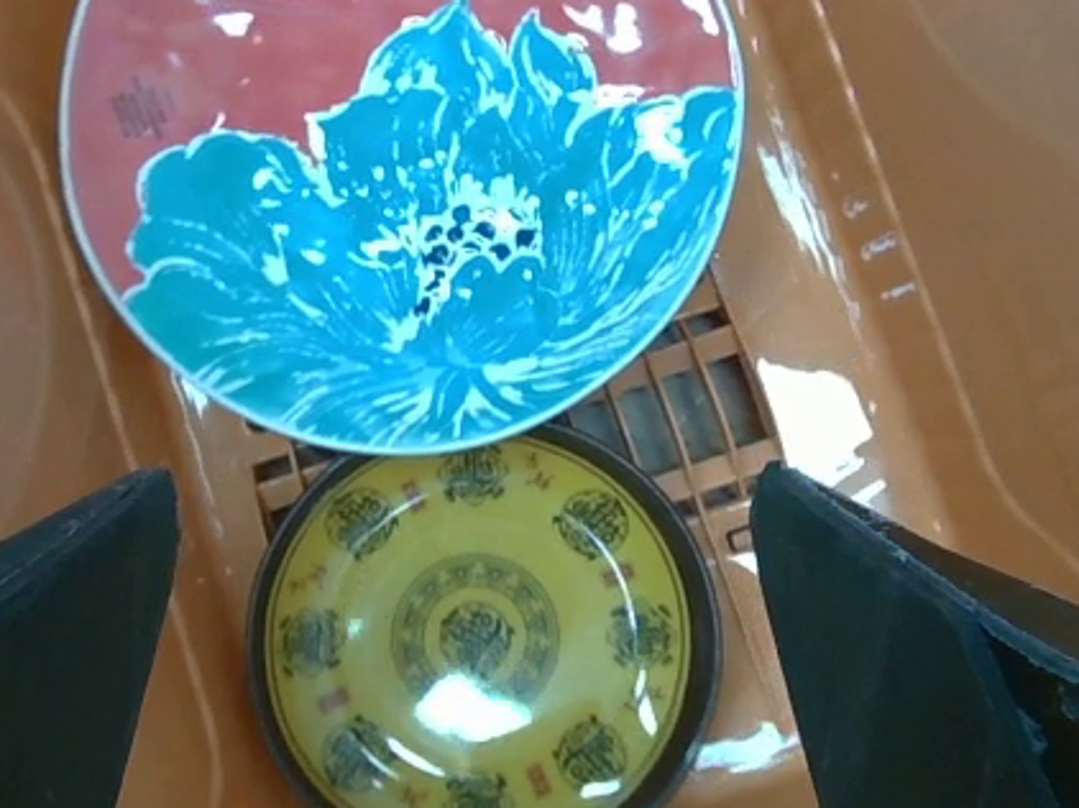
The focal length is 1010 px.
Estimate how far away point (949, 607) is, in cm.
9.0
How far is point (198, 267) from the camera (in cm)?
32.3
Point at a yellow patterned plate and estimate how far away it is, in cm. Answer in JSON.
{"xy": [487, 640], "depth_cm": 33.1}
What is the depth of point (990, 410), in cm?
29.1
